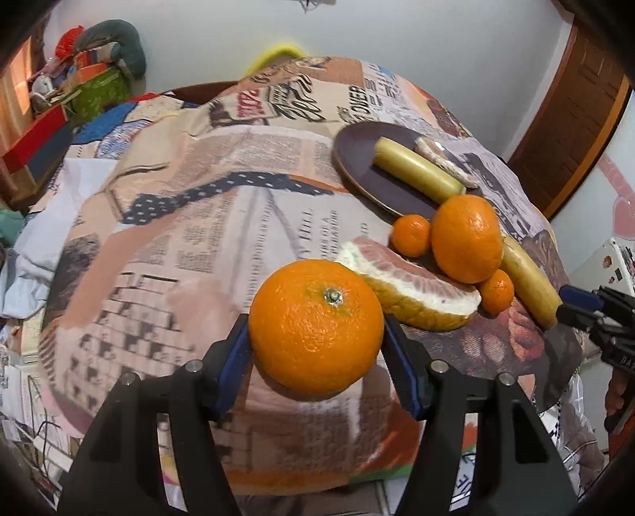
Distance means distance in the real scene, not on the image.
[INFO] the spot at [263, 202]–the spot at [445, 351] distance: 17 cm
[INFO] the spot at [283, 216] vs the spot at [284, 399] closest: The spot at [284, 399]
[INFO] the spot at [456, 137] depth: 41 cm
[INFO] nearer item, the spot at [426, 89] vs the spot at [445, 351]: The spot at [445, 351]
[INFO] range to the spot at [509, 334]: 15 cm
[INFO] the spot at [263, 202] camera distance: 18 cm
